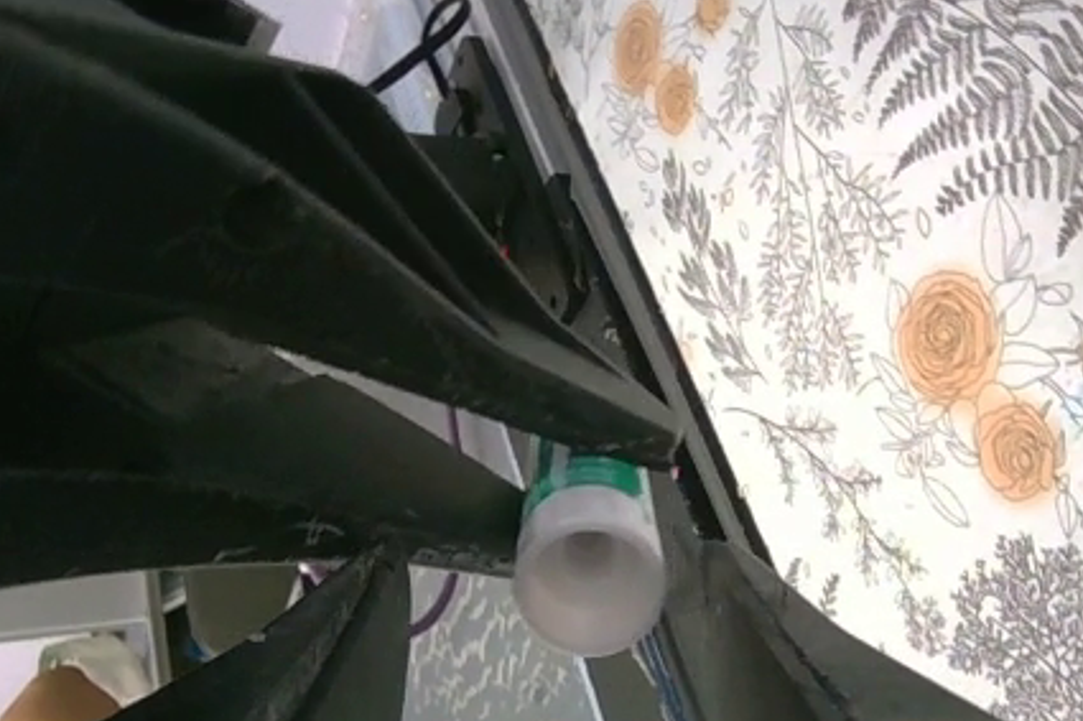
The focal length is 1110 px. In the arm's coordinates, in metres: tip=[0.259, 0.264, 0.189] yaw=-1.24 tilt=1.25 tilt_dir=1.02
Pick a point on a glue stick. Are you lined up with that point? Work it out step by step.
Glue stick: pixel (592, 577)
Going straight down, the gripper lands at: (555, 560)
Gap right in the image ~ 0.010 m
Gap up in the image ~ -0.001 m
Image right, in the arm's axes = (cos(yaw), sin(yaw)) = (cos(-1.24), sin(-1.24)) = (0.325, -0.946)
Image up, in the arm's axes = (-sin(yaw), cos(yaw)) = (0.946, 0.325)
Move = gap right * image right + gap up * image up = 0.010 * (0.325, -0.946) + (-0.001) * (0.946, 0.325) = (0.002, -0.010) m
New position = tip + move = (0.259, 0.264) + (0.002, -0.010) = (0.261, 0.254) m
Length of the move = sqrt(0.002**2 + (-0.010)**2) = 0.010 m
Lined up (within 0.02 m)? 0.010 < 0.02, so yes
